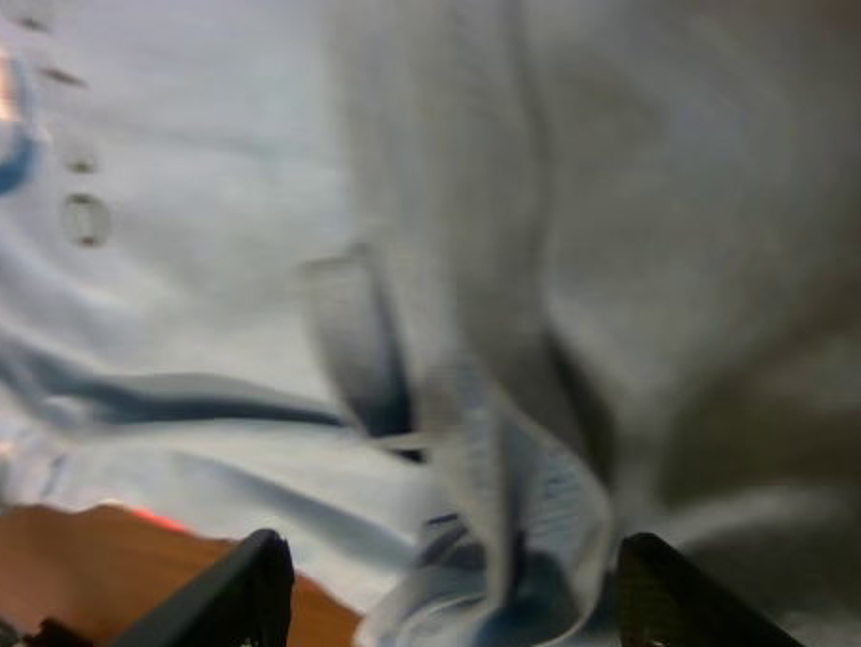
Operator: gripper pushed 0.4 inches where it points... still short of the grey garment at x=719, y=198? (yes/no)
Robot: Yes.
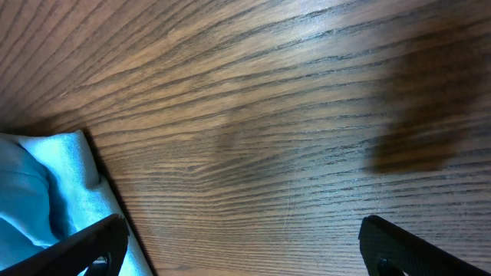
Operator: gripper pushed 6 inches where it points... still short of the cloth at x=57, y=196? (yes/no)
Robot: No.
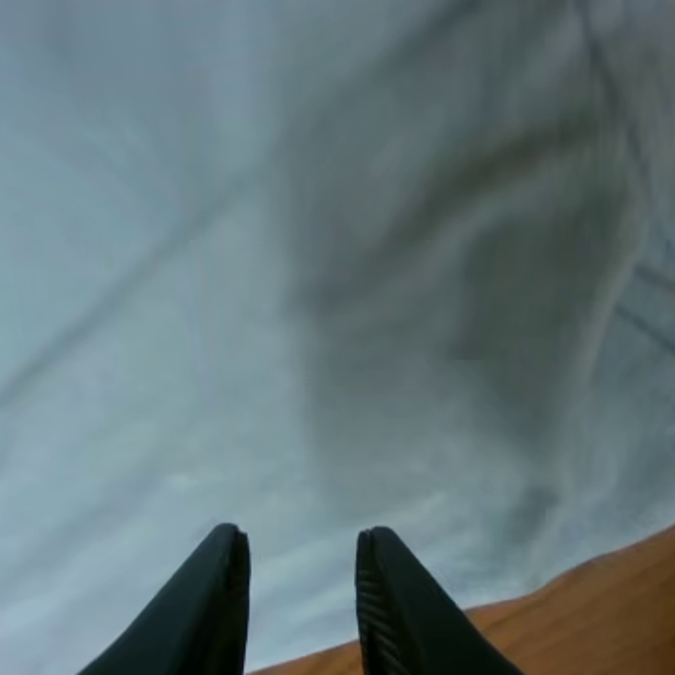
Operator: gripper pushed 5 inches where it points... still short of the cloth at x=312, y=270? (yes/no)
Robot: No.
